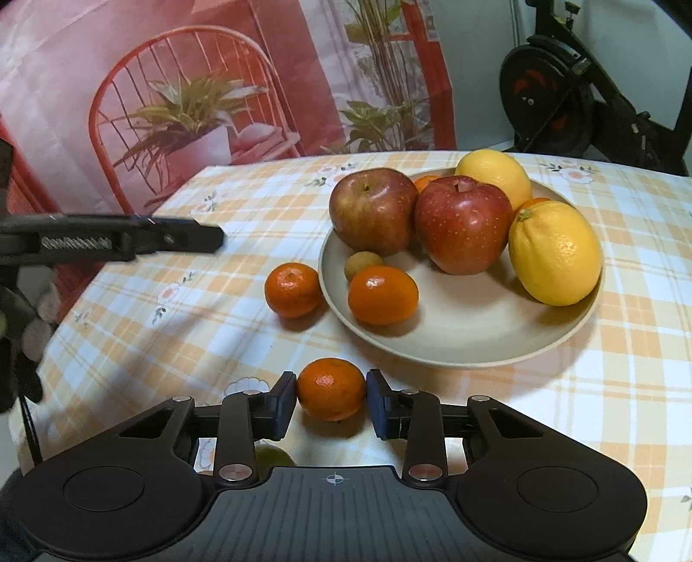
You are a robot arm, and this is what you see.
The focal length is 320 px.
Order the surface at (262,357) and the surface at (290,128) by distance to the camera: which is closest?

the surface at (262,357)

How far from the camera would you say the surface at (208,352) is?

9.2 in

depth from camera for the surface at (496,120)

46.1 in

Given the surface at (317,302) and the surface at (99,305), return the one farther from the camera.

the surface at (99,305)

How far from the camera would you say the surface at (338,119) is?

27.2 in

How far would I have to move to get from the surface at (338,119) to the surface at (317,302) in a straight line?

25.5 in

